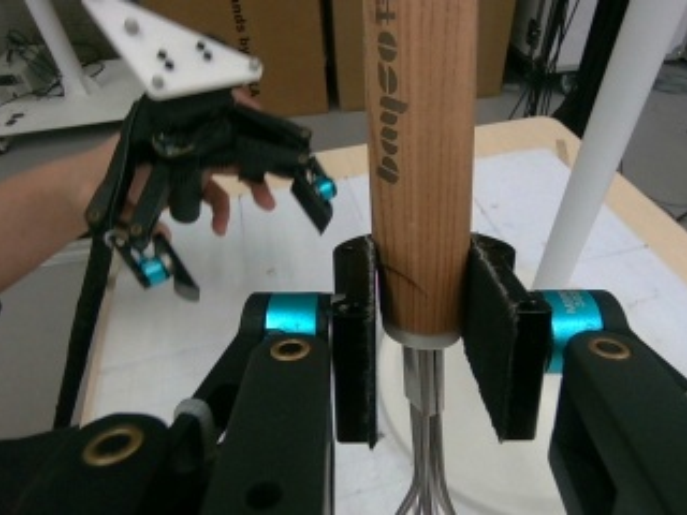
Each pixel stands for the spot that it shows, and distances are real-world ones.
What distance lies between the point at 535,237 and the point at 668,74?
2540mm

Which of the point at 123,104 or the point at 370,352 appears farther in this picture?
the point at 123,104

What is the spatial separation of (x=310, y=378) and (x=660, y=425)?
4.2 cm

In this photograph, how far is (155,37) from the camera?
0.806ft

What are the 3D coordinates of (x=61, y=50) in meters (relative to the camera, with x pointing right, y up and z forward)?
(-1.205, 0.888, 2.058)

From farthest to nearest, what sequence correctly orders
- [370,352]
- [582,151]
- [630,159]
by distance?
1. [630,159]
2. [582,151]
3. [370,352]

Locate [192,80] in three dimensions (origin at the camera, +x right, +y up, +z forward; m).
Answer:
(-0.079, 0.093, 0.248)

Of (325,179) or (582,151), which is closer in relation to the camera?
(582,151)

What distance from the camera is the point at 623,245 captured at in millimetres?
440

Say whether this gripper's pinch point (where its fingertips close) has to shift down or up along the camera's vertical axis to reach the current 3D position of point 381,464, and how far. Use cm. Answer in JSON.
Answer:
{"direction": "down", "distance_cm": 13.0}

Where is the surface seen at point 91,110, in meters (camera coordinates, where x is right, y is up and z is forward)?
(-1.083, 0.634, 2.067)

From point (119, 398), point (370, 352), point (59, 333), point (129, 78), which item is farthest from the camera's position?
point (129, 78)

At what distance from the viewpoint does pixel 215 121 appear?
290mm

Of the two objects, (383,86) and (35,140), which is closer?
(383,86)

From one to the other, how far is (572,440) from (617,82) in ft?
0.535

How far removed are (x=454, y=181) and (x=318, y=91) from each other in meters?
2.138

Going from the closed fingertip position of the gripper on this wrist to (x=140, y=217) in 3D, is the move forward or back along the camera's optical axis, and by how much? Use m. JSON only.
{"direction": "forward", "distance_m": 0.151}

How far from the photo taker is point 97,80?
90.24 inches

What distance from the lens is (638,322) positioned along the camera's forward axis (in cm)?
37.3

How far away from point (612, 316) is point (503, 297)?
0.018m

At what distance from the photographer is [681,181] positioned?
65.31 inches

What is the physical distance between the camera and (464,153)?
0.266ft

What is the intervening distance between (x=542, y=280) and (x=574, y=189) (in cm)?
6.6

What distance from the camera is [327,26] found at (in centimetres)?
204.4

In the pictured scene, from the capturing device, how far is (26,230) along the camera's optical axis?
1.168ft

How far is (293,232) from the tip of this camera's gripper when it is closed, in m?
0.381

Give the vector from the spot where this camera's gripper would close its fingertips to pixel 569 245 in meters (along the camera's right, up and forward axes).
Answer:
(0.106, 0.013, 0.132)
